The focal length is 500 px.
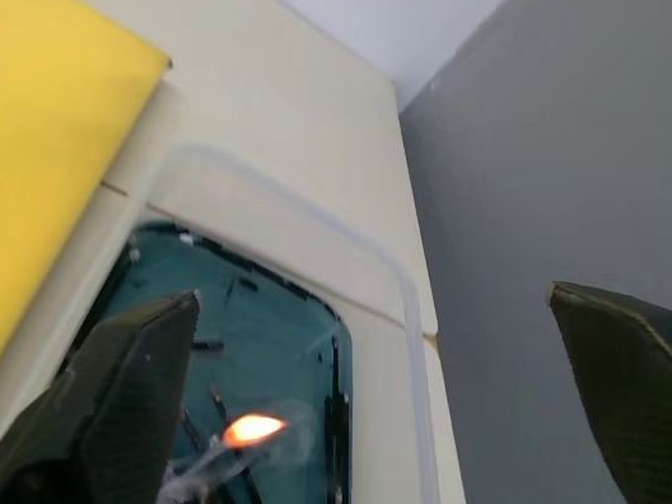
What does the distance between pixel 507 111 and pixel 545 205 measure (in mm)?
148

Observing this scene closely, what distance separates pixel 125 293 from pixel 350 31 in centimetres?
55.4

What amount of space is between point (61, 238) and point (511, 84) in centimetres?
49.0

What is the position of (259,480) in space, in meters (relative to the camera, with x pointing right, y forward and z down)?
(-0.036, 0.235, 0.108)

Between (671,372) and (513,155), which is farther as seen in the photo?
(513,155)

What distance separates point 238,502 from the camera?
0.222m

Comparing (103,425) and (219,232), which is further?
(219,232)

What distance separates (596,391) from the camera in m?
0.085

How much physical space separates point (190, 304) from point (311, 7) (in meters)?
0.641

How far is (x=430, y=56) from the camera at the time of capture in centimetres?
70.7

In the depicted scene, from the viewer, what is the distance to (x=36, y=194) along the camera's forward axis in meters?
0.229

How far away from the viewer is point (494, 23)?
2.058 ft

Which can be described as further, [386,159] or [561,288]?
[386,159]

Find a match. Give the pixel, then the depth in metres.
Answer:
(232, 442), 0.236 metres

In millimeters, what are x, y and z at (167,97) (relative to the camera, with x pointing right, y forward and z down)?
(-119, 351, -109)

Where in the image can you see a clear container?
(295, 233)

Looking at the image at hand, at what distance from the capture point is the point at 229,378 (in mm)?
254

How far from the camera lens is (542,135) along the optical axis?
47.7 centimetres

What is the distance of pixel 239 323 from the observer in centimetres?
27.8
